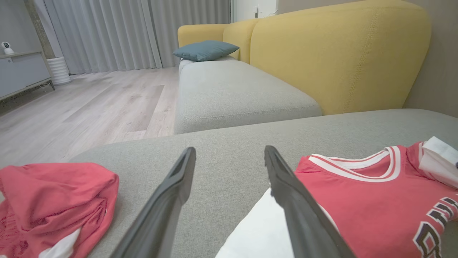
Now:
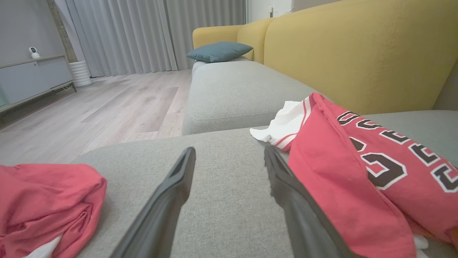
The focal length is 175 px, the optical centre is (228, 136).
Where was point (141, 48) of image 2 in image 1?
[123, 44]
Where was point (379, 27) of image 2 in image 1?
[356, 34]
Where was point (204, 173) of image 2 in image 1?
[205, 167]
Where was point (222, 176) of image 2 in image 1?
[223, 170]
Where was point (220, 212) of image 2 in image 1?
[224, 200]
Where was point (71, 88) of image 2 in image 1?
[49, 86]
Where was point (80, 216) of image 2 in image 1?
[96, 210]
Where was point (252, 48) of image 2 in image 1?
[238, 48]
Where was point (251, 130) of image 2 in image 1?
[244, 128]
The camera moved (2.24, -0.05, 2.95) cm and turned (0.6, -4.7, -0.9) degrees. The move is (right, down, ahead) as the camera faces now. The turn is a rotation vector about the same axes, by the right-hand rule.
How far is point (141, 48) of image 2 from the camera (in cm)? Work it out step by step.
In image 1: (123, 44)
Lens distortion: small
Corrected for the turn = (123, 44) rotated by (-0.6, 4.7, 0.9) degrees = (143, 49)
Disparity in x = 143 − 141 = 2 px, too small to triangulate
Estimated depth ≈ 319.1 cm
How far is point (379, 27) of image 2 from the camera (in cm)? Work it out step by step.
In image 1: (356, 34)
Lens distortion: too large to triangulate
Estimated depth ≈ 48.2 cm
